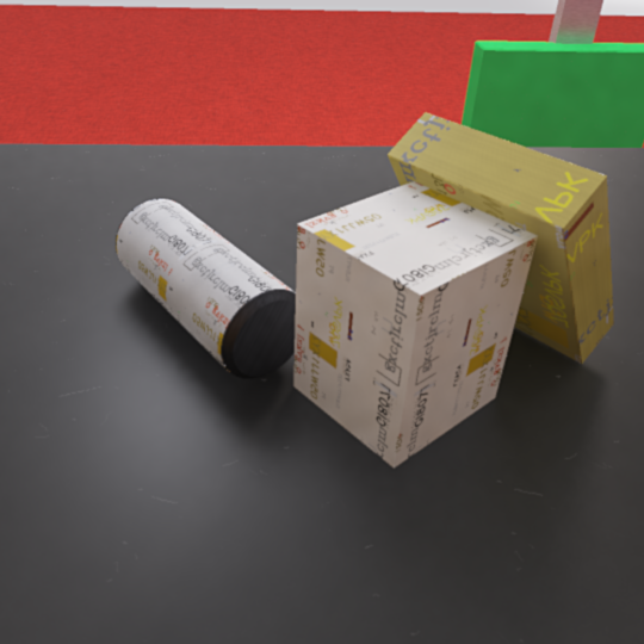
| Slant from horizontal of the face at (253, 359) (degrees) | 90° |
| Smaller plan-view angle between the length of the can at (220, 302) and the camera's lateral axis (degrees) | 52° |
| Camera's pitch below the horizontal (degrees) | 36° |
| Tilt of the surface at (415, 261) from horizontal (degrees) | 0° |
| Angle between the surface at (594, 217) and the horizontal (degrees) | 90° |
